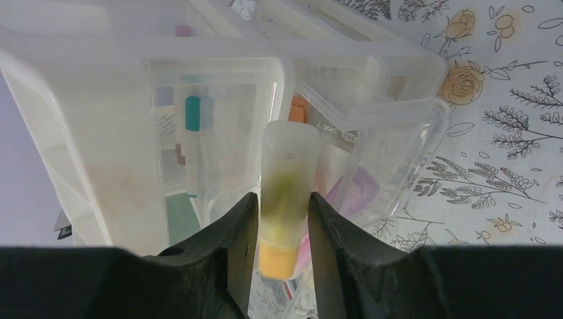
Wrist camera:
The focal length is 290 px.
The separation between the fingertips and the yellow highlighter located at column 290, row 137 measures 4.1 cm.
